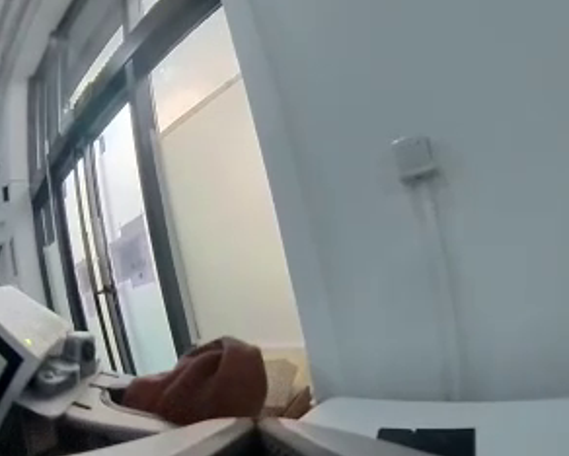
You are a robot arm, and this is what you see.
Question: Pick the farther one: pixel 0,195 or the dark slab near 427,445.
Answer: pixel 0,195

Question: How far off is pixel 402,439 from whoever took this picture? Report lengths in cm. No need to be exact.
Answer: 29 cm

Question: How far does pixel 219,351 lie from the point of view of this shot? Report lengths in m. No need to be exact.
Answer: 0.20 m

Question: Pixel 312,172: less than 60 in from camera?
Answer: yes

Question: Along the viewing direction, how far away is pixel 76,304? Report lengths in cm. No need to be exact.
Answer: 214 cm

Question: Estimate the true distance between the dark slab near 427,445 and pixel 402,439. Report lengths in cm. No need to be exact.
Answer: 3 cm

